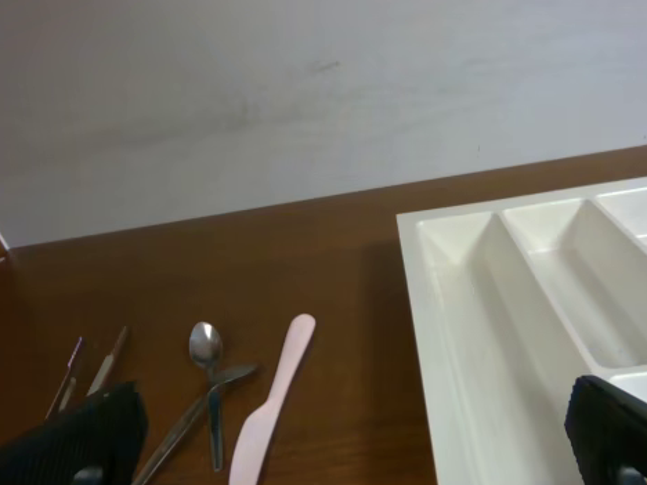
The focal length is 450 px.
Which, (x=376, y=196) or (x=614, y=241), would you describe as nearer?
(x=614, y=241)

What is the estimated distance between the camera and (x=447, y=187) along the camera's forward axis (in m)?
0.574

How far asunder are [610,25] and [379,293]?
0.437m

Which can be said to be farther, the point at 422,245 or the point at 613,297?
the point at 422,245

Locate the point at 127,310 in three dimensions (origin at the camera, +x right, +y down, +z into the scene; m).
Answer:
(-0.200, 0.070, 0.478)

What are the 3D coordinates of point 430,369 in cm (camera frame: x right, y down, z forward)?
(6.5, 7.7, 26.7)

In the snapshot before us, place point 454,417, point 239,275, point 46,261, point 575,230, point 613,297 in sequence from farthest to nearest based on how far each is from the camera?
1. point 46,261
2. point 239,275
3. point 575,230
4. point 613,297
5. point 454,417

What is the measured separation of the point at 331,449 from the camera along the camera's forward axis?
0.285m

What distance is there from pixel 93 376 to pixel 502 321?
346 mm

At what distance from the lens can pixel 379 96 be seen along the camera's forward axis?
0.565 meters

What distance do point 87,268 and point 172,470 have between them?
1.193 ft

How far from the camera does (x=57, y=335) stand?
465 mm

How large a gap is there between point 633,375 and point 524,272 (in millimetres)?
137

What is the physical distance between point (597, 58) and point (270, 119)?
417 millimetres

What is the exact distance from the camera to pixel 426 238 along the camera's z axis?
1.377 ft

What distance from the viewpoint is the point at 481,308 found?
0.370 m

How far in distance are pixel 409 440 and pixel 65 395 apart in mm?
285

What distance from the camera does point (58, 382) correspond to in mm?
402

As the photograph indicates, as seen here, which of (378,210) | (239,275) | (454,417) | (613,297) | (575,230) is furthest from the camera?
(378,210)

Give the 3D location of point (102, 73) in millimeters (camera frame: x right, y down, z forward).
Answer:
(-272, -209, 577)

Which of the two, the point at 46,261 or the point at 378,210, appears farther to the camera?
the point at 46,261

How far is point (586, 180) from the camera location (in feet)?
1.691

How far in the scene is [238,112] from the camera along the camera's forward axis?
1.914 ft
